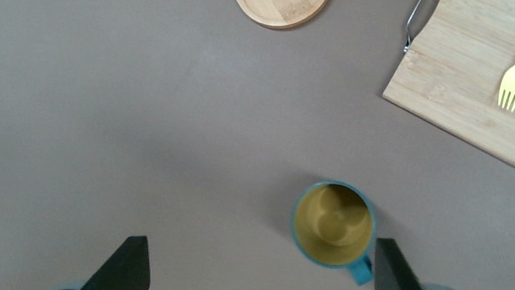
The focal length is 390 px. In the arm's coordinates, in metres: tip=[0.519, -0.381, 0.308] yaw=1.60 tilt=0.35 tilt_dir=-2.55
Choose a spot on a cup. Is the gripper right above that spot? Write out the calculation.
Cup: at (332, 215)
Where the gripper would land: (328, 217)
Gap right in the picture ≈ 0.005 m
Gap up in the picture ≈ 0.003 m
Picture right, in the arm's axes = (cos(yaw), sin(yaw)) = (cos(1.60), sin(1.60)) = (-0.029, 1.000)
Picture up, in the arm's axes = (-sin(yaw), cos(yaw)) = (-1.000, -0.029)
Move = gap right * picture right + gap up * picture up = 0.005 * (-0.029, 1.000) + 0.003 * (-1.000, -0.029) = (-0.003, 0.005) m
New position = tip + move = (0.519, -0.381) + (-0.003, 0.005) = (0.516, -0.376) m
Length of the move = sqrt((-0.003)^2 + 0.005^2) = 0.006 m
Lined up (within 0.02 m)? 0.006 < 0.02, so yes
